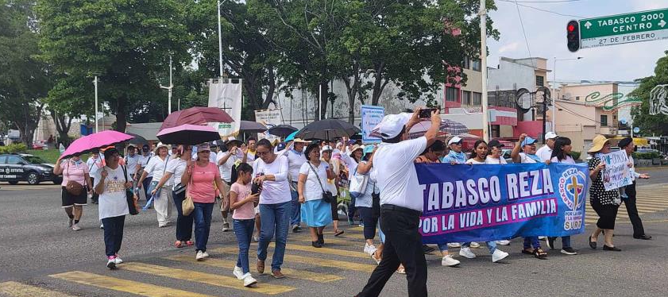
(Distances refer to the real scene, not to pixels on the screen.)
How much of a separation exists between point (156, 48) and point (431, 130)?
1470 inches

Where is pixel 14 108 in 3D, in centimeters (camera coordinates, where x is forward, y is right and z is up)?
(5476, -2852, 358)

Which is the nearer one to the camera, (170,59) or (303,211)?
(303,211)

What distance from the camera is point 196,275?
799cm

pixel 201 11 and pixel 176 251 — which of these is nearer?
pixel 176 251

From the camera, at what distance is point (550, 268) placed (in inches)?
320

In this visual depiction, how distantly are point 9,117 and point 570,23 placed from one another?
53941 mm

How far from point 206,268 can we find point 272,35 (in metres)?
32.5

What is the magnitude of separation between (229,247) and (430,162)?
4.00 meters

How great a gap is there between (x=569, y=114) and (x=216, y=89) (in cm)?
5013

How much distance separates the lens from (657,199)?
61.2 ft

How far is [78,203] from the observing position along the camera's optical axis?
1285 cm

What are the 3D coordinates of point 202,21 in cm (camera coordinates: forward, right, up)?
(4048, -872, 843)

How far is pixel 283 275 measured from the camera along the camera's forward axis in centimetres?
789

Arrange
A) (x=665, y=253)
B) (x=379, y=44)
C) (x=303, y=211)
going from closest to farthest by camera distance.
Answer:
1. (x=665, y=253)
2. (x=303, y=211)
3. (x=379, y=44)

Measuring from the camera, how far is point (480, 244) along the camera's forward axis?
1026 cm

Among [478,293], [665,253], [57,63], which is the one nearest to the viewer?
[478,293]

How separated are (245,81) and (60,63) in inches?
478

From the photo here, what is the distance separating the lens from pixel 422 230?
8.14 metres

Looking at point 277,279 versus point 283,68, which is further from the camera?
point 283,68

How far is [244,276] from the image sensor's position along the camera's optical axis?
732 cm

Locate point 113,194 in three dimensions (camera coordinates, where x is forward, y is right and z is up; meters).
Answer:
(8.72, -3.14, -0.65)

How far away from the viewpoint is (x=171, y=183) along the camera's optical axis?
12.9m
